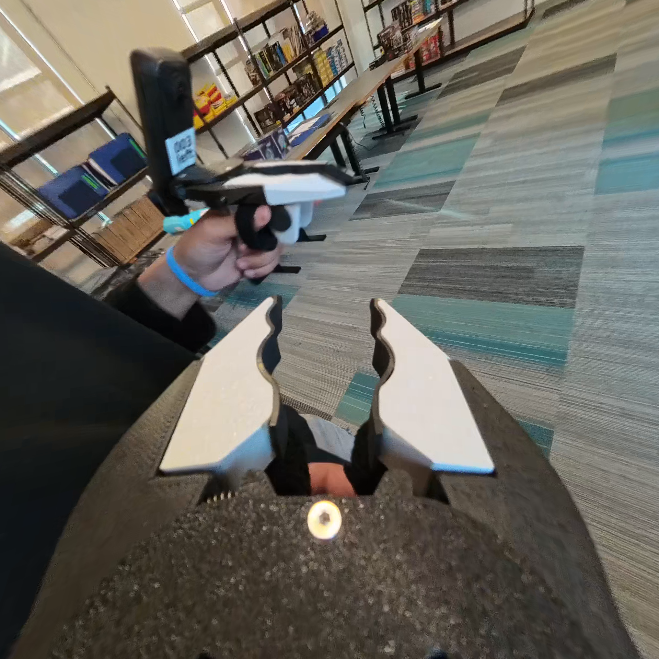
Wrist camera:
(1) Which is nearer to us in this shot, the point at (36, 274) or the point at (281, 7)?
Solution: the point at (36, 274)
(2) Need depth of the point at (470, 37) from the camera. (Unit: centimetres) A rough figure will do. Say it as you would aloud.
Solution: four hundred eighty-five centimetres
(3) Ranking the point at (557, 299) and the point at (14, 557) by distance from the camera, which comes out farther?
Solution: the point at (557, 299)
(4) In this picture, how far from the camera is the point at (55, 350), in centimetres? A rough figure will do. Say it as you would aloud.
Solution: twenty centimetres
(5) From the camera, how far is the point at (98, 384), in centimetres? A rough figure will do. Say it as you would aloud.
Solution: twenty-one centimetres
